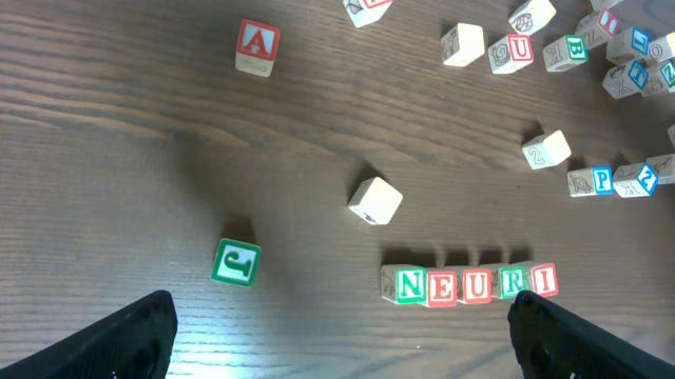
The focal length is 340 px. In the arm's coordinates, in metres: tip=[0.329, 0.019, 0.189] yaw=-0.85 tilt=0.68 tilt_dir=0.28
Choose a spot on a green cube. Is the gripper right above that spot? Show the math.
Green cube: pixel (237, 257)
Spot straight below the gripper: (259, 263)
Error right in the picture ≈ -0.020 m
Error up in the picture ≈ 0.007 m
Picture right, in the arm's axes = (cos(yaw), sin(yaw)) = (cos(-0.85), sin(-0.85)) = (0.660, -0.751)
Picture up, in the arm's axes = (-sin(yaw), cos(yaw)) = (0.751, 0.660)
Move = error right * picture right + error up * picture up = -0.020 * (0.660, -0.751) + 0.007 * (0.751, 0.660) = (-0.008, 0.020) m
Goal = tip + move = (0.329, 0.019) + (-0.008, 0.020) = (0.321, 0.039) m
Distance to move = sqrt((-0.008)^2 + 0.020^2) = 0.022 m
Lined up (within 0.02 m)? 0.022 >= 0.02, so no
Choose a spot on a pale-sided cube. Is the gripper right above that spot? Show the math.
Pale-sided cube: pixel (462, 42)
Spot straight below the gripper: (259, 263)
Error right in the picture ≈ 0.180 m
Error up in the picture ≈ 0.213 m
Picture right, in the arm's axes = (cos(yaw), sin(yaw)) = (cos(-0.85), sin(-0.85)) = (0.660, -0.751)
Picture up, in the arm's axes = (-sin(yaw), cos(yaw)) = (0.751, 0.660)
Move = error right * picture right + error up * picture up = 0.180 * (0.660, -0.751) + 0.213 * (0.751, 0.660) = (0.279, 0.005) m
Goal = tip + move = (0.329, 0.019) + (0.279, 0.005) = (0.608, 0.024) m
Distance to move = sqrt(0.279^2 + 0.005^2) = 0.279 m
Lined up (within 0.02 m)? 0.279 >= 0.02, so no
